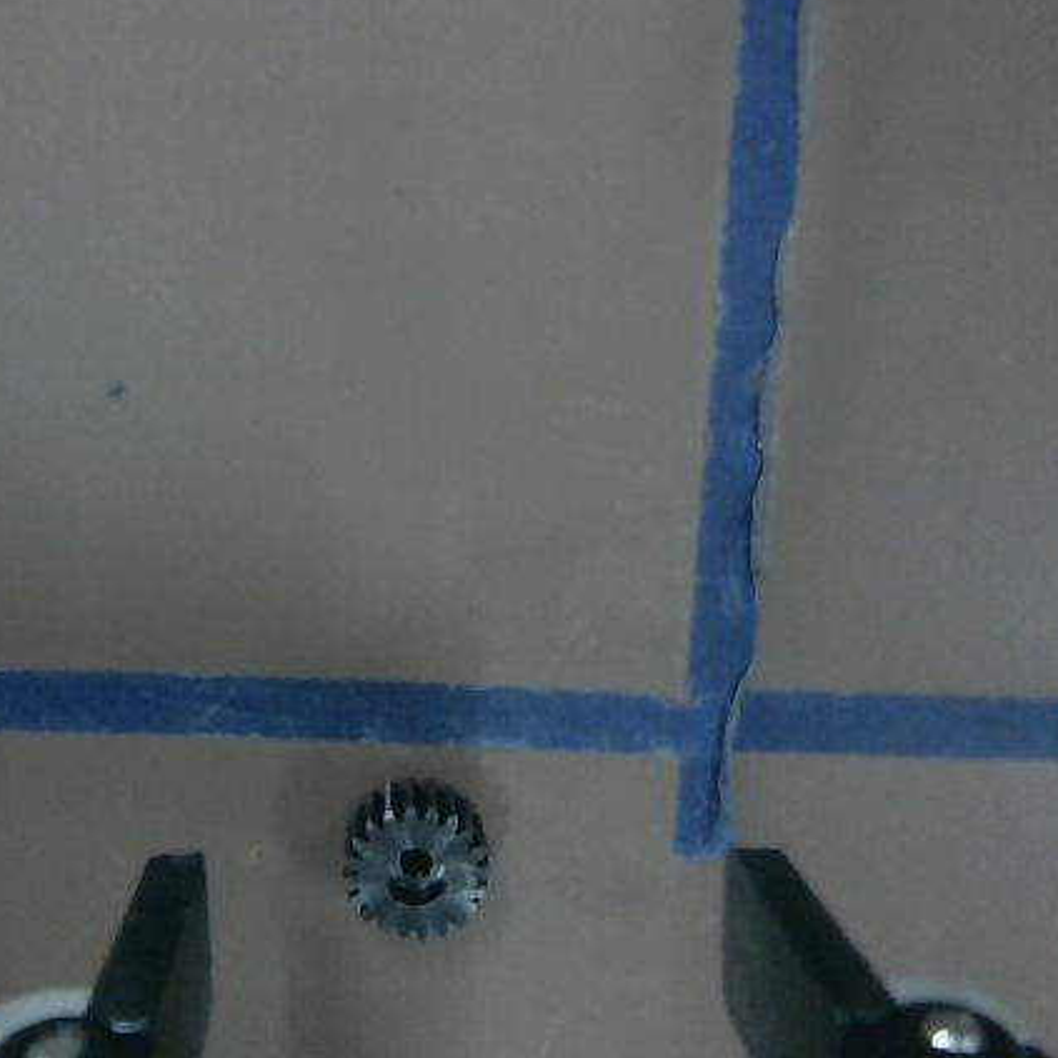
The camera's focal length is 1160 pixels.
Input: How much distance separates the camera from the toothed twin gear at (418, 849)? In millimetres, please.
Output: 176
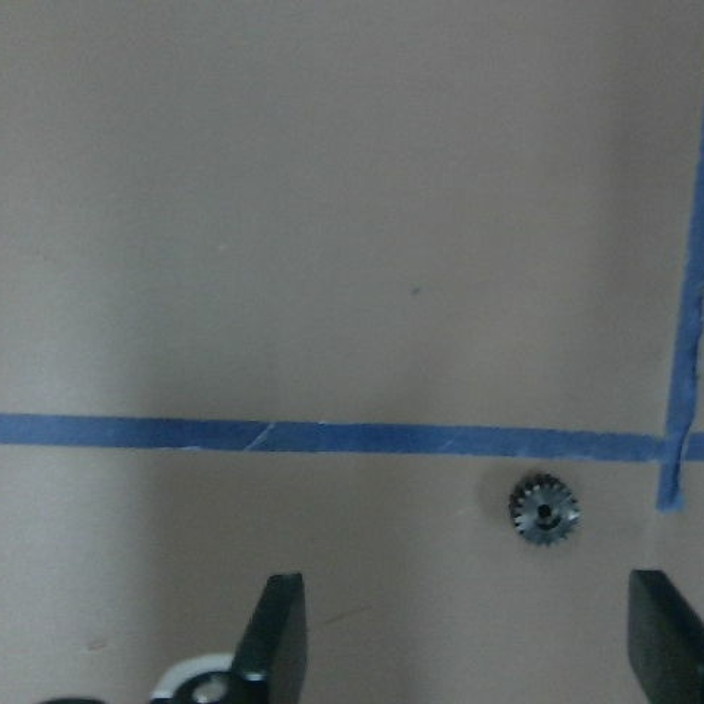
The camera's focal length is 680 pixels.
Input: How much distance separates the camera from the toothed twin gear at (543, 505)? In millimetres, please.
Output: 227
